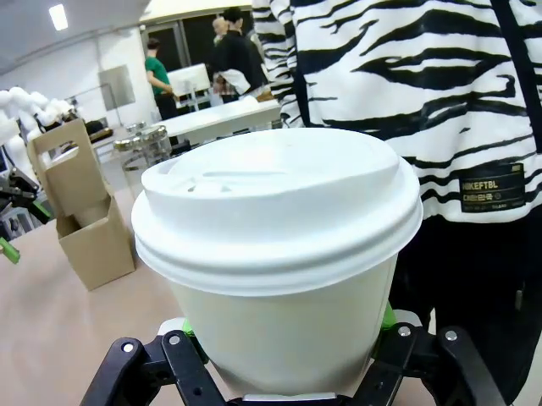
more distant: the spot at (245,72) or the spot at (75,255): spot at (245,72)
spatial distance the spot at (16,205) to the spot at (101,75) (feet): 20.3
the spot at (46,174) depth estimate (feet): 1.2
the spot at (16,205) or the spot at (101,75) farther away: spot at (101,75)
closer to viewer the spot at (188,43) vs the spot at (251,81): spot at (251,81)
